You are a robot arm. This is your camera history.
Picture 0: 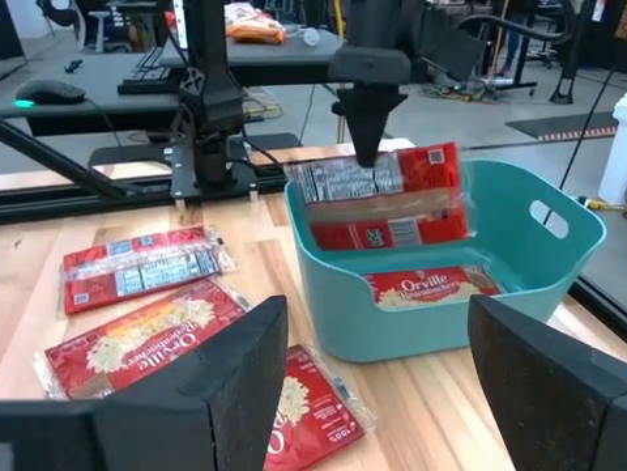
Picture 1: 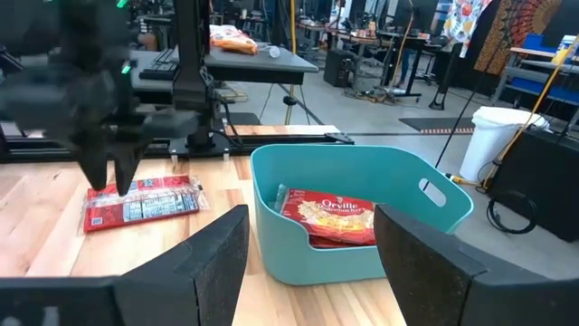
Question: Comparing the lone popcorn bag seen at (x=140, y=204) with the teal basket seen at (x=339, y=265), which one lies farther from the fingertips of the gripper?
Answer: lone popcorn bag

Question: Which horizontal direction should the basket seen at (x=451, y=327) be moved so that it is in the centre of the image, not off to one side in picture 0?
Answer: left

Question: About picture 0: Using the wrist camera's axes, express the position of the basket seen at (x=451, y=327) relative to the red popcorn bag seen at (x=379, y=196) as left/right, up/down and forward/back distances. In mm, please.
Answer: 59 right; 120 down; 53 back

